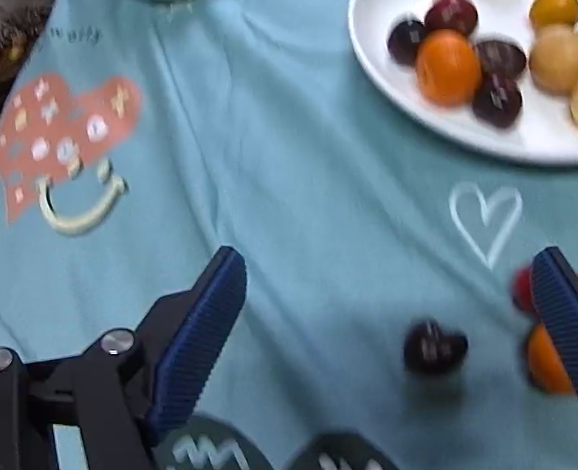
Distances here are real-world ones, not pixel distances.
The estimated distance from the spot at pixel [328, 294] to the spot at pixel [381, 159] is 3.5 in.
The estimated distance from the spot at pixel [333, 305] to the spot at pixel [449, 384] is 2.9 in.
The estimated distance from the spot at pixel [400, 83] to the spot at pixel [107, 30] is 10.7 in.
